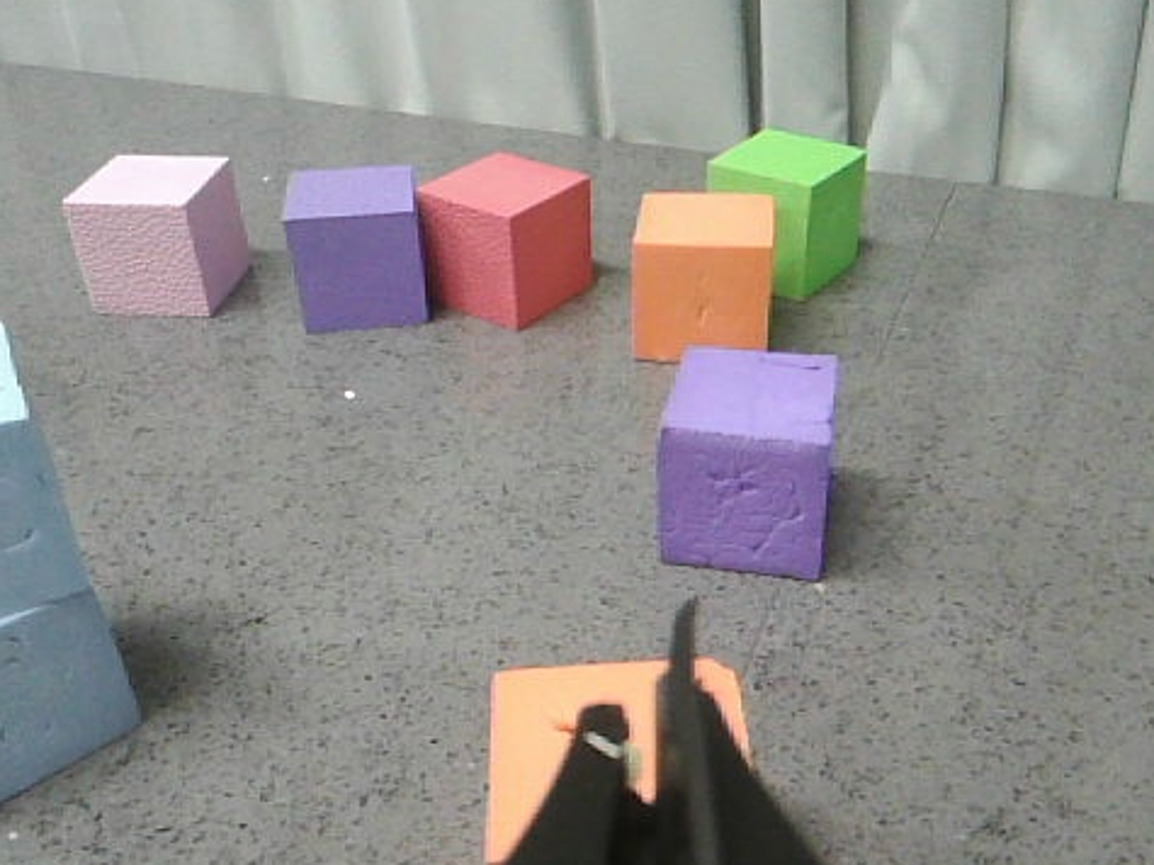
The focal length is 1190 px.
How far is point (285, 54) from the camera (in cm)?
87.5
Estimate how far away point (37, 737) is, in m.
0.353
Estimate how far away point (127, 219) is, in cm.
57.5
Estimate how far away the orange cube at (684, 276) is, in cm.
52.2
